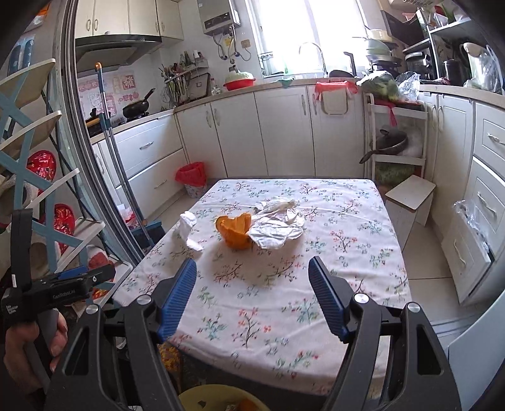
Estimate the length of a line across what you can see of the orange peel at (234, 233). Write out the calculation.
Real span ≈ 6.1 cm
Opposite edges: (233, 217), (236, 250)
Span in pixels = √((236 − 233)² + (250 − 217)²) = 33 px
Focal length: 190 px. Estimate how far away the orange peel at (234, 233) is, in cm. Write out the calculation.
Depth = focal length × real span ÷ span in pixels = 190 × 6.1 ÷ 33 = 35.1 cm
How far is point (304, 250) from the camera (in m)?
0.325
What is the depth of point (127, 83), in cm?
135.9
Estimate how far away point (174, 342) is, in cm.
21.1
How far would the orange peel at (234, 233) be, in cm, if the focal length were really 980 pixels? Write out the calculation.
Depth = focal length × real span ÷ span in pixels = 980 × 6.1 ÷ 33 = 181.2 cm
